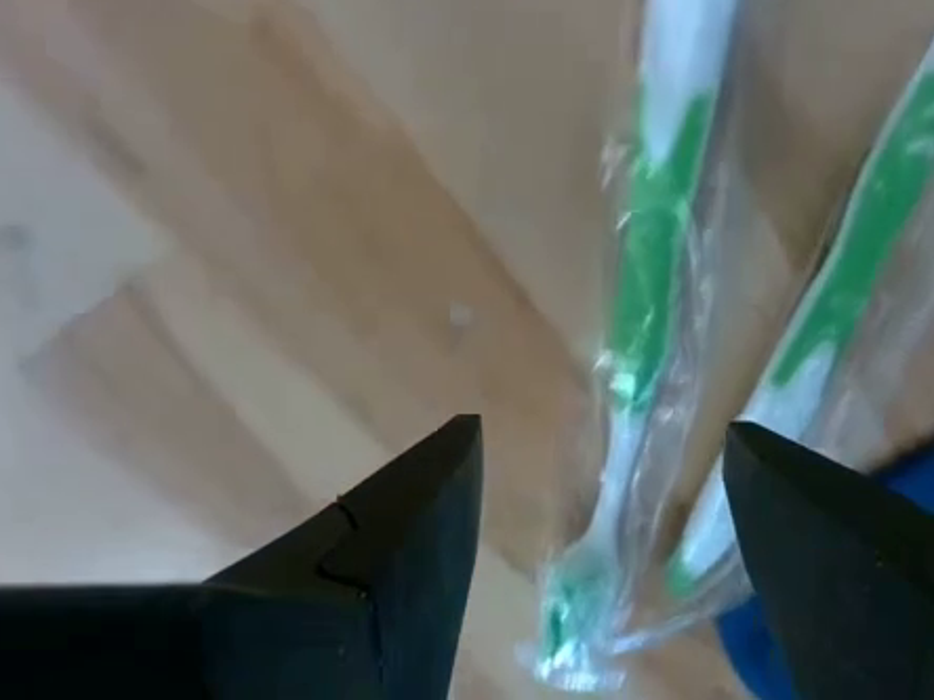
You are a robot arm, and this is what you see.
### How far should the end effector advance along its axis to be level with the green-bristled toothbrush at pixel (905,154)? Answer in cm. Leave out the unit.
2.7

### Is the green-bristled toothbrush at pixel (905,154) right of the gripper or left of it?
right

